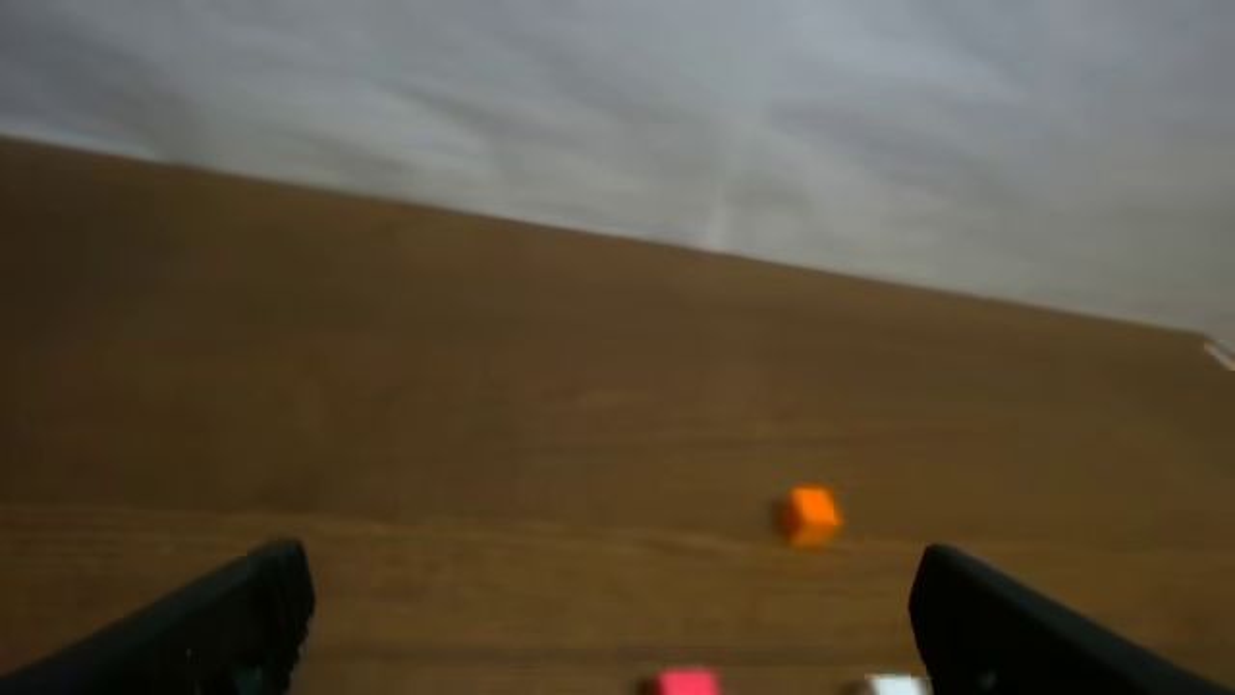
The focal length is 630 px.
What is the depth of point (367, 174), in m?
0.630
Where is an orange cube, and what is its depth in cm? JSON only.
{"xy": [813, 514], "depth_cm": 40.0}
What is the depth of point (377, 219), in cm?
60.1
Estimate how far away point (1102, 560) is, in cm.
46.7
